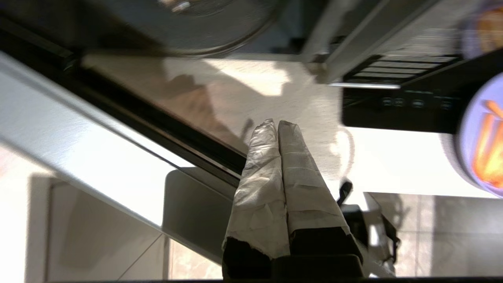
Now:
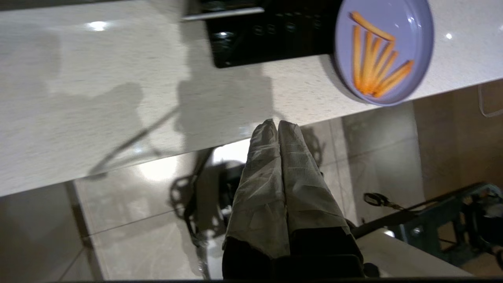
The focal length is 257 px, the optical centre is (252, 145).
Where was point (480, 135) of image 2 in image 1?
out of view
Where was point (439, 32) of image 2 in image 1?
out of view
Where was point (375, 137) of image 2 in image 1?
[474, 220]
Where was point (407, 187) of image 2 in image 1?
out of view
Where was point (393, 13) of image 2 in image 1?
out of view
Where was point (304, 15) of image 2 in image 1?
[434, 95]
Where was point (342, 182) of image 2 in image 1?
[420, 257]
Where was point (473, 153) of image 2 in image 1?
out of view
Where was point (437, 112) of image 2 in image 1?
out of view
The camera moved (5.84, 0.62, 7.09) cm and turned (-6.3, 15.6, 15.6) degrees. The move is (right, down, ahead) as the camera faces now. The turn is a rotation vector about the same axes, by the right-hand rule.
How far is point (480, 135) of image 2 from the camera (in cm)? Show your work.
Same point in image 1: out of view, so can't triangulate
Estimated depth ≈ 155.9 cm
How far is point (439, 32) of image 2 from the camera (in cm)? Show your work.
Same point in image 1: out of view, so can't triangulate
Estimated depth ≈ 46.3 cm
